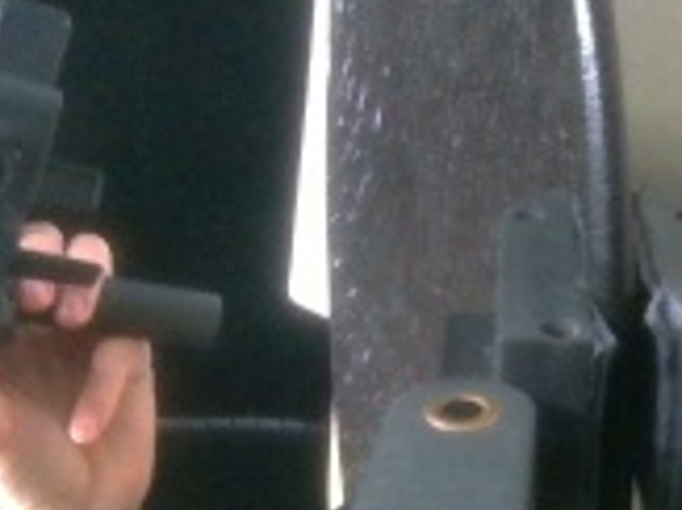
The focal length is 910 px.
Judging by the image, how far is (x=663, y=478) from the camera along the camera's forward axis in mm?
76

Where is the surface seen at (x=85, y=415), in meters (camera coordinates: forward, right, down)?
(0.419, -0.105, 0.068)

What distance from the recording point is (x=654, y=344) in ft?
0.254

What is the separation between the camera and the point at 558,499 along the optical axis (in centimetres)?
7.9

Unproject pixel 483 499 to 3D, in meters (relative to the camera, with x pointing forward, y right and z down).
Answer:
(0.060, 0.010, 0.016)

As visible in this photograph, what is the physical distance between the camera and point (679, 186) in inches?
7.31

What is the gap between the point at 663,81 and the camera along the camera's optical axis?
0.190 meters

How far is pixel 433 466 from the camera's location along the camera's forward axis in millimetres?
65

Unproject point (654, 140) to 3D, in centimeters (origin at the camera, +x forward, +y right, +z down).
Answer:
(19.4, 7.0, -2.6)

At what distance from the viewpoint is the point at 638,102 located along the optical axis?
0.201m

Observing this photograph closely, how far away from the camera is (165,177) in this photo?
0.935 meters

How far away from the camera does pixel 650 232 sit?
9.0cm
